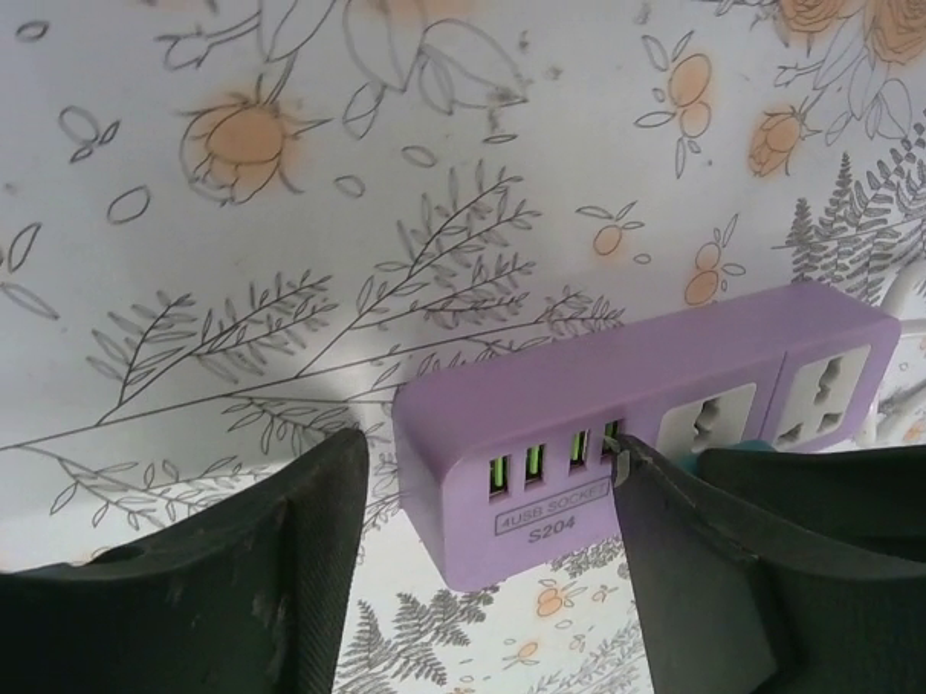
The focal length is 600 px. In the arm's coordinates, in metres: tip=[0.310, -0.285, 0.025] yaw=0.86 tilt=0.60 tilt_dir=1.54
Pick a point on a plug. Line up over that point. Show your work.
Plug: pixel (688, 448)
Going straight down, the gripper lands at: (488, 443)
Offset right in the picture: about 0.055 m
Offset up in the picture: about -0.012 m
Picture right, in the arm's axes = (cos(yaw), sin(yaw)) = (cos(0.86), sin(0.86)) = (0.652, 0.758)
Picture up, in the arm's axes = (-sin(yaw), cos(yaw)) = (-0.758, 0.652)
Move = offset right * picture right + offset up * picture up = 0.055 * (0.652, 0.758) + (-0.012) * (-0.758, 0.652) = (0.045, 0.034) m
New position = tip + move = (0.310, -0.285) + (0.045, 0.034) = (0.355, -0.251) m
Length of the move = sqrt(0.045^2 + 0.034^2) = 0.056 m
Already lined up (within 0.02 m)? 0.056 >= 0.02, so no
